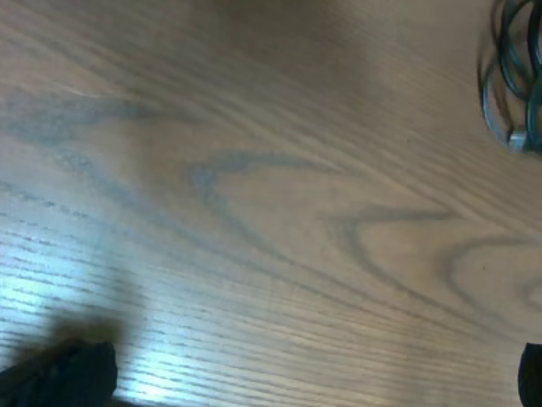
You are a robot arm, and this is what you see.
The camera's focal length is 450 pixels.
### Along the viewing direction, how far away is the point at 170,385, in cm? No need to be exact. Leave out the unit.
30

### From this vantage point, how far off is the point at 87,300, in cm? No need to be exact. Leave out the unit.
29

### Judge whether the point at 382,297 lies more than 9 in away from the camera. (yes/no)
yes

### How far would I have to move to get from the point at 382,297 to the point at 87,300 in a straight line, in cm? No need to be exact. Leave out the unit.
21

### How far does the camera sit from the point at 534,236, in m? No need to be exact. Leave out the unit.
0.38

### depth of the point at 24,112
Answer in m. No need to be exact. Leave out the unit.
0.27

